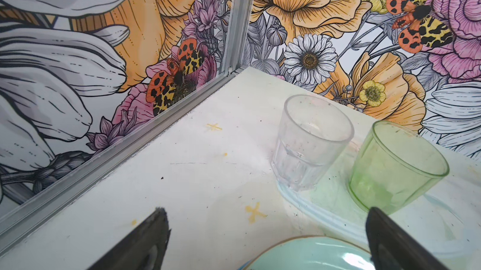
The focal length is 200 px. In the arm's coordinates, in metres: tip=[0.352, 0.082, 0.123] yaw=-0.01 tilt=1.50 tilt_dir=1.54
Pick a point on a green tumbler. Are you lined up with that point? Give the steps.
Green tumbler: at (394, 166)
Where the gripper would land if lowered vertically: below the image
Gap right in the image ≈ 0.147 m
Gap up in the image ≈ 0.093 m
Image right, in the arm's axes = (cos(yaw), sin(yaw)) = (cos(-0.01), sin(-0.01)) = (1.000, -0.010)
Image up, in the arm's axes = (-sin(yaw), cos(yaw)) = (0.010, 1.000)
Move = gap right × image right + gap up × image up = 0.147 × (1.000, -0.010) + 0.093 × (0.010, 1.000) = (0.148, 0.092) m
Target = tip + move = (0.352, 0.082) + (0.148, 0.092) = (0.500, 0.174) m
Length of the move = √(0.148² + 0.092²) = 0.174 m
Lined up (within 0.02 m)? 0.174 ≥ 0.02, so no
